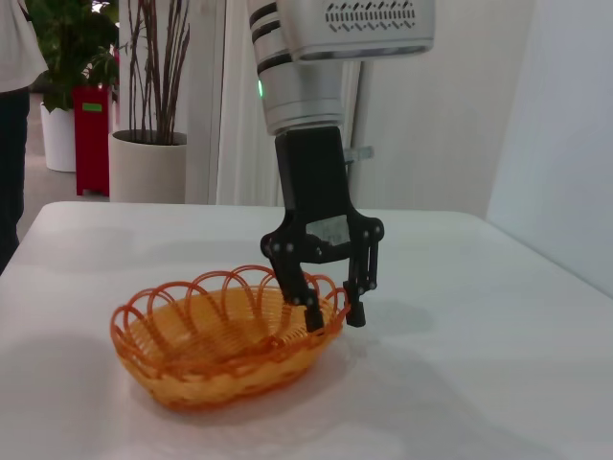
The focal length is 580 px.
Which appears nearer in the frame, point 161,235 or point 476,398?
point 476,398

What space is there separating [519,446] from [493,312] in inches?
7.67

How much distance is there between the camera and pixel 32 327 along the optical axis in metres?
0.435

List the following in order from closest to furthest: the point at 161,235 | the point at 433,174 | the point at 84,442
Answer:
the point at 84,442, the point at 161,235, the point at 433,174

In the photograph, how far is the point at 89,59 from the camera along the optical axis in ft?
8.796

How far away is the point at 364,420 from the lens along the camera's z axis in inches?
14.44

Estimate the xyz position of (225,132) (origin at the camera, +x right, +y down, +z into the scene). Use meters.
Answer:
(-0.248, -0.282, 1.657)

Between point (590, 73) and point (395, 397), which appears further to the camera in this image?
point (590, 73)

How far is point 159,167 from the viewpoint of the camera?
2069 mm

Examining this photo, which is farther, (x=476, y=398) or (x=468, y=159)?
(x=468, y=159)

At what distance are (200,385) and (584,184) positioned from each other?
0.510 metres

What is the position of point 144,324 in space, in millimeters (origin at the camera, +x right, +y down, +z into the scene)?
(-113, 62, 391)

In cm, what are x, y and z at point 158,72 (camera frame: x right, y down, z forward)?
(-56.0, -57.8, 212.3)

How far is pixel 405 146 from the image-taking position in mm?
1286

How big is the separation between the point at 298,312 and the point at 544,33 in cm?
52.7

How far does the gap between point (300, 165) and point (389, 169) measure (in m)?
1.041

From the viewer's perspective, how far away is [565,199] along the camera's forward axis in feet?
2.253

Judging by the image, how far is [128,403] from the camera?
361mm

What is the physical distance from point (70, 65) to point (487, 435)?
9.151ft

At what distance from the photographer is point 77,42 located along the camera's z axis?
266.6 cm

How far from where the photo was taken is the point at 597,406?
0.408 m

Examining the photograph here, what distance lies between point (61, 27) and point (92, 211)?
2.307 meters

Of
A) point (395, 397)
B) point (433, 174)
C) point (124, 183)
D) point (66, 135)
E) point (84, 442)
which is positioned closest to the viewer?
point (84, 442)
